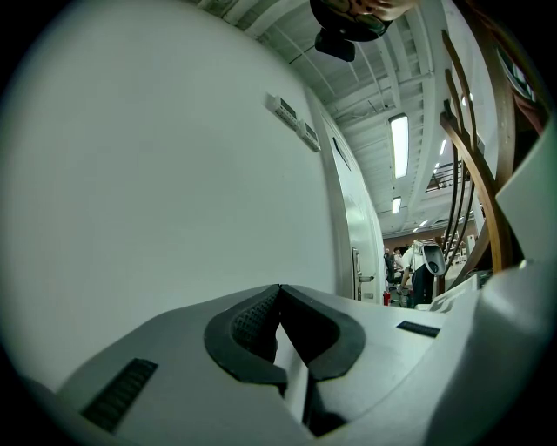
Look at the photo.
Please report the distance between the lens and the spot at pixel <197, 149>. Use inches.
4.8 in

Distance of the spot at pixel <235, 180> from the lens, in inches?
6.0 in

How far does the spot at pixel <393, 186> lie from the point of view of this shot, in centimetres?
249.9 cm

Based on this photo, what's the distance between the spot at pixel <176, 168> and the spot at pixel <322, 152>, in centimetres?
50.0 cm

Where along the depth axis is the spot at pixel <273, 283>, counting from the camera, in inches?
6.5 in

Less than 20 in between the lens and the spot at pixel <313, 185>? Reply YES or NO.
YES

